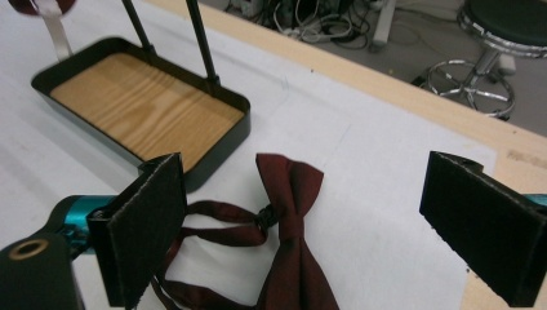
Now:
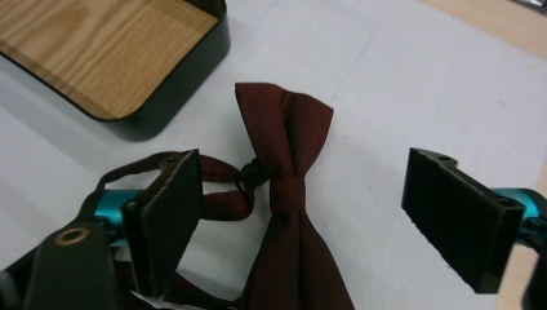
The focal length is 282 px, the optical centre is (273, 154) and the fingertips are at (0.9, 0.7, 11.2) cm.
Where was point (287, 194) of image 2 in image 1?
[291, 226]
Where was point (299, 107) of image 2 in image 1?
[299, 171]
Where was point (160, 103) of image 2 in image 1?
[203, 167]
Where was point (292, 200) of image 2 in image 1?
[294, 230]
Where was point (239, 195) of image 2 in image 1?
[257, 230]
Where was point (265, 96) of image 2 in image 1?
[276, 162]
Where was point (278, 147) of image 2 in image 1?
[284, 195]
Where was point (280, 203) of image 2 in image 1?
[286, 232]
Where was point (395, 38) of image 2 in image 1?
[367, 125]
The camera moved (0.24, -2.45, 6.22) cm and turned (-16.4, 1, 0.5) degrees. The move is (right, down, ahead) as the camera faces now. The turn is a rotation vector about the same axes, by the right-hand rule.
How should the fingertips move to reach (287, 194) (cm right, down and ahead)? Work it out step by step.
In image 1: (291, 226)
Lens distortion: small
Without the rotation = (291, 226) rotated by (16.4, -1, -0.5) degrees = (286, 144)
Disparity in y = 144 - 194 = -50 px
Pixels from centre = 144 - 154 = -10 px
Depth = (focal length * move down - pixels from centre * move ahead) / disparity = (282 * (-2.45) - (-10) * 6.22) / (-50) = (-690.9 - (-62.2)) / (-50) = -628.7 / (-50) = 12.6 cm
Right of the camera = (x - centre x) * depth / focal length = (287 - 273) * 12.6 / 282 = 0.6 cm
Down from the camera = (y - centre y) * depth / focal length = (194 - 154) * 12.6 / 282 = 1.8 cm
Offset = (right, down, depth) - fingertips = (0.6, 1.8, 12.6) - (0.9, 0.7, 11.2) = (-0.3, 1.1, 1.4) cm
Between the fingers? maybe
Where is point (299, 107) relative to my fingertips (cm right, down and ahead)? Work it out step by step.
In image 1: (299, 171)
Lens distortion: small
Without the rotation = (299, 171) rotated by (16.4, -1, -0.5) degrees = (294, 89)
Disparity in y = 89 - 107 = -18 px
Pixels from centre = 89 - 154 = -65 px
Depth = (focal length * move down - pixels from centre * move ahead) / disparity = (282 * (-2.45) - (-65) * 6.22) / (-18) = (-690.9 - (-404.3)) / (-18) = -286.6 / (-18) = 15.9 cm
Right of the camera = (x - centre x) * depth / focal length = (299 - 273) * 15.9 / 282 = 1.5 cm
Down from the camera = (y - centre y) * depth / focal length = (107 - 154) * 15.9 / 282 = -2.7 cm
Offset = (right, down, depth) - fingertips = (1.5, -2.7, 15.9) - (0.9, 0.7, 11.2) = (0.6, -3.4, 4.7) cm
Between the fingers? no
